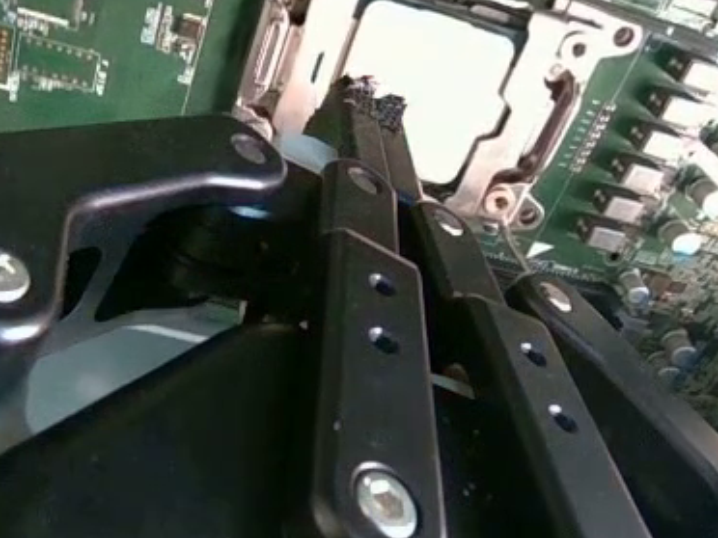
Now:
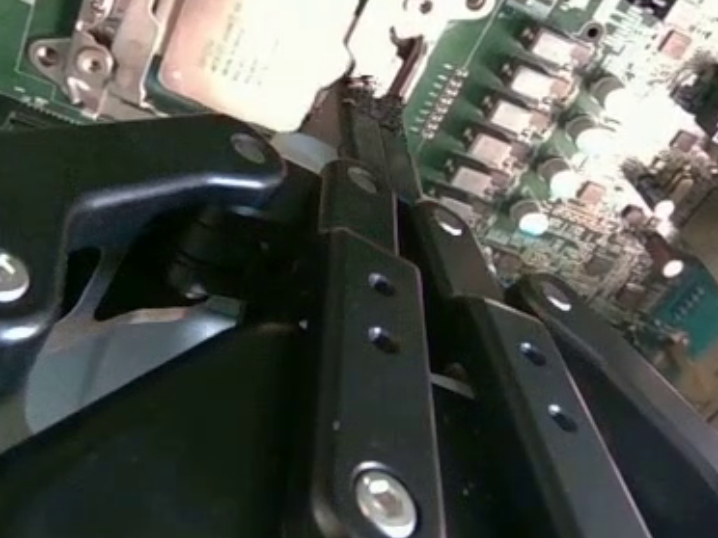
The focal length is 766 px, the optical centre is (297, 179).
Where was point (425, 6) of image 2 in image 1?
[578, 49]
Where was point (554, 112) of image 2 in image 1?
[702, 135]
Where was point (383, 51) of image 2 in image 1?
[537, 96]
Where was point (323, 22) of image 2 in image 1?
[477, 74]
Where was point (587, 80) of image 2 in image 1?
out of view
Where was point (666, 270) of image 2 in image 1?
out of view
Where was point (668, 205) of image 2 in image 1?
out of view
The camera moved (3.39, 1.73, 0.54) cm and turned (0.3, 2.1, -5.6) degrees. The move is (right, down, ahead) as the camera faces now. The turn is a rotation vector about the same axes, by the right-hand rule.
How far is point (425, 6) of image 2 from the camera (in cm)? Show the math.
Match in image 1: (578, 49)
Lens distortion: small
Corrected for the turn = (578, 49) rotated by (-0.3, -2.1, 5.6) degrees = (557, 81)
Shift in x = 557 - 425 = 132 px
Pixels from centre = 557 - 297 = 260 px
Depth = (focal length · move right - pixels from centre · move ahead) / shift = (766 · 3.39 - 260 · 0.54) / 132 = (2596.74 - 140.4) / 132 = 2456.34 / 132 = 18.6 cm
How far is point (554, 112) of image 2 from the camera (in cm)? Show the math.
Match in image 1: (702, 135)
Lens distortion: small
Corrected for the turn = (702, 135) rotated by (-0.3, -2.1, 5.6) degrees = (669, 177)
Shift in x = 669 - 554 = 115 px
Pixels from centre = 669 - 297 = 372 px
Depth = (focal length · move right - pixels from centre · move ahead) / shift = (766 · 3.39 - 372 · 0.54) / 115 = (2596.74 - 200.88) / 115 = 2395.86 / 115 = 20.8 cm
